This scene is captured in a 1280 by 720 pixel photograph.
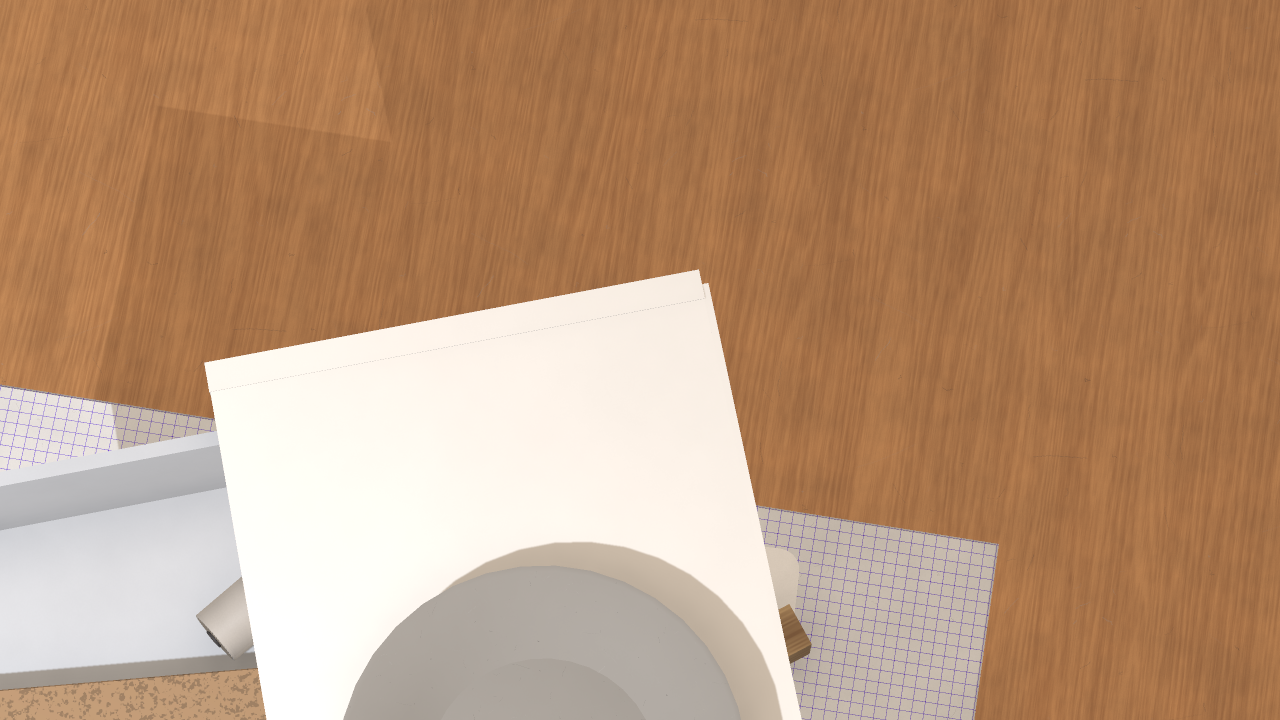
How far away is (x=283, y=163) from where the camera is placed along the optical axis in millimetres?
3283

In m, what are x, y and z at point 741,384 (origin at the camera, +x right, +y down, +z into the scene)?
(0.089, 0.022, 3.225)

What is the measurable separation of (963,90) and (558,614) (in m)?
1.493

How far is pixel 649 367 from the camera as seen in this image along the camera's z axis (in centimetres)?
195.1

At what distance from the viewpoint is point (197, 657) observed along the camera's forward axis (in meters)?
2.035

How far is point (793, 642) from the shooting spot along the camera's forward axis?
242.3 centimetres

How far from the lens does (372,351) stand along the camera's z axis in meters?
1.953

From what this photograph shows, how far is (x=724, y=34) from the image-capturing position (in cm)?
331.9

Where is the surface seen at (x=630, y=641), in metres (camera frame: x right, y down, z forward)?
(-0.005, 0.146, 1.896)

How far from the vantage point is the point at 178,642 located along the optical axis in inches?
80.20

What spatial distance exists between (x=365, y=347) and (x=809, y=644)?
0.570 meters

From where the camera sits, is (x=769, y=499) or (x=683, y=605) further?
(x=769, y=499)

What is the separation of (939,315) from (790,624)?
2.826ft

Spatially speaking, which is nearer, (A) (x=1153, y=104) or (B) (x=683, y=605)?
(B) (x=683, y=605)

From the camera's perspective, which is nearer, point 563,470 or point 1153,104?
point 563,470

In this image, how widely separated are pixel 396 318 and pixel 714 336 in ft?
4.302

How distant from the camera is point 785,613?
2428 millimetres

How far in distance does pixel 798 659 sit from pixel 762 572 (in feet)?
1.772

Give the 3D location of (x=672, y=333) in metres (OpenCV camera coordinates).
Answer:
(0.017, -0.014, 1.957)

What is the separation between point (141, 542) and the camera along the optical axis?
205.3 centimetres

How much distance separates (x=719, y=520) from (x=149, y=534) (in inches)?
13.47
